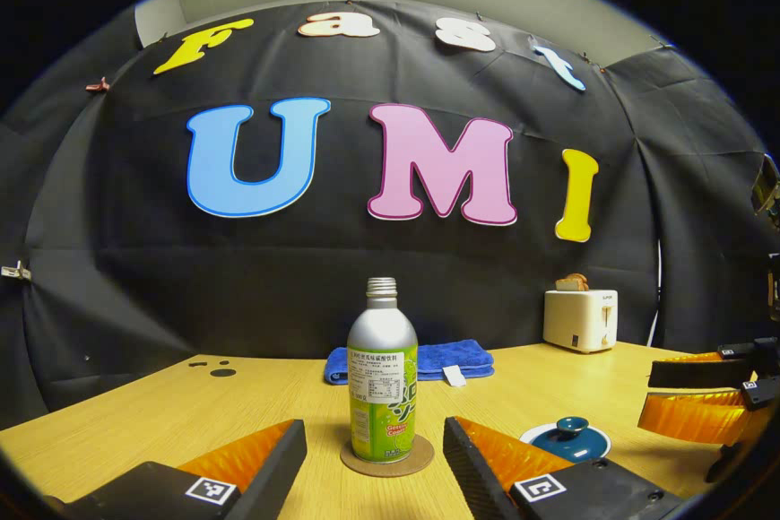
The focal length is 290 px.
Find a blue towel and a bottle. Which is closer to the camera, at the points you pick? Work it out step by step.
Blue towel: pixel (463, 354), depth ≈ 56.9 cm
Bottle: pixel (383, 336), depth ≈ 23.9 cm
Comparison: 23.9 < 56.9
Closer: bottle
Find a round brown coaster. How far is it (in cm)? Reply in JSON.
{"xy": [419, 459], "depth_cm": 24.3}
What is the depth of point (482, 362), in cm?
52.5
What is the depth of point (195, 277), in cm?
51.5
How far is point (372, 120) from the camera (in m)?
0.506
